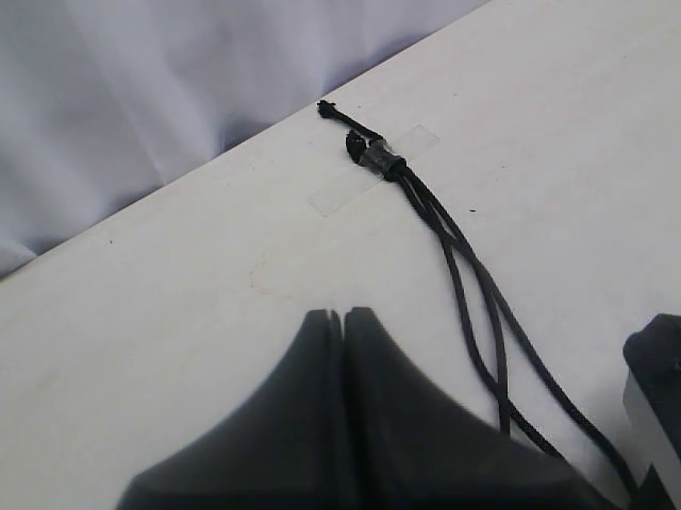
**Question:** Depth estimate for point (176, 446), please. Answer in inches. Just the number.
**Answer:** 15.0

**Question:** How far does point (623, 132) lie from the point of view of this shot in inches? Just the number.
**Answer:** 19.6

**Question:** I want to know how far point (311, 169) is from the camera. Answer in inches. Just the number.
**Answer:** 20.3

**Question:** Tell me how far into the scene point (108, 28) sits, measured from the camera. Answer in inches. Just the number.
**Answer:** 15.4

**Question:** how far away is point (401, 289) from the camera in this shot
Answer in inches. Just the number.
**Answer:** 17.0

